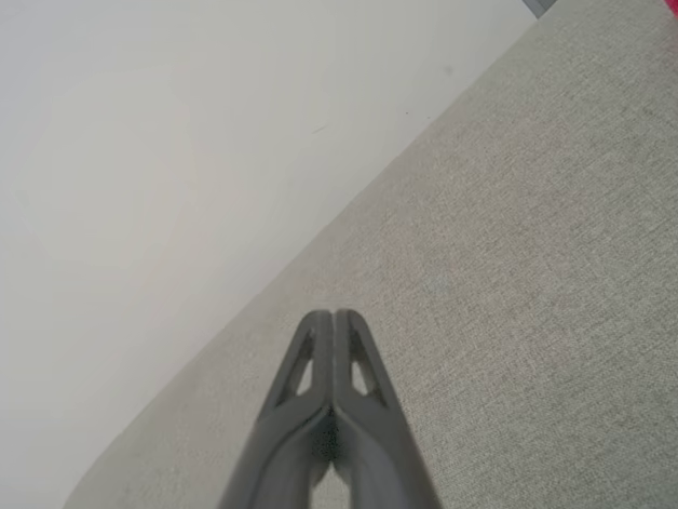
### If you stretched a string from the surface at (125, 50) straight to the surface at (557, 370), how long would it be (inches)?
19.1in.

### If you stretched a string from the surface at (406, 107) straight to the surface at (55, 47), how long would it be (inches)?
14.2in.

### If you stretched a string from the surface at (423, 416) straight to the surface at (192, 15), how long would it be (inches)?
17.5in.

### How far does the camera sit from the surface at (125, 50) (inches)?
20.0in.

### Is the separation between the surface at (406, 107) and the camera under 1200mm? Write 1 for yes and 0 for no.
1

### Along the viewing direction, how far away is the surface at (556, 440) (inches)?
7.5in.

